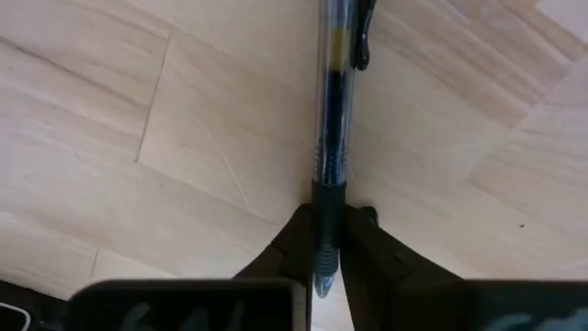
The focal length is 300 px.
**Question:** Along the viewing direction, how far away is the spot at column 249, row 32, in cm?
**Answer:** Depth: 7.9 centimeters.

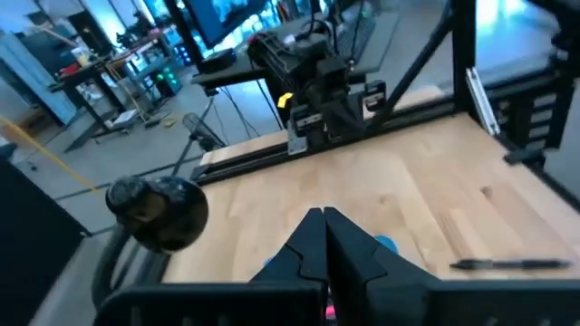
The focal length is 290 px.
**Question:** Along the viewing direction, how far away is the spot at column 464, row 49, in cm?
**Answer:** Depth: 61.4 centimeters.

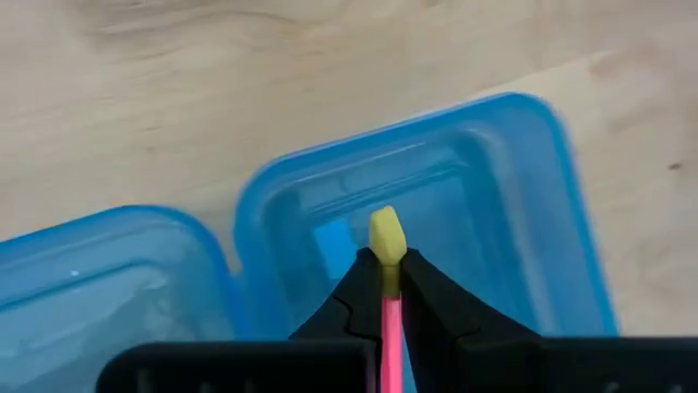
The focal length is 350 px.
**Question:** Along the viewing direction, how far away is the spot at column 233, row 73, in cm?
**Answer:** Depth: 15.4 centimeters.

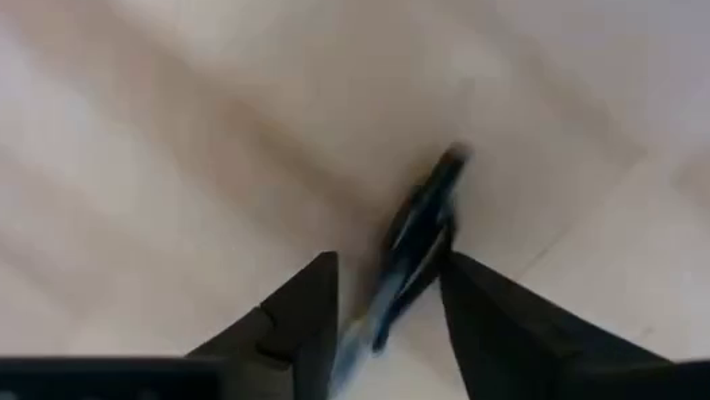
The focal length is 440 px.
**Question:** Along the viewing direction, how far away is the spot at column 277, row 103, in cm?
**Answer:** Depth: 9.4 centimeters.

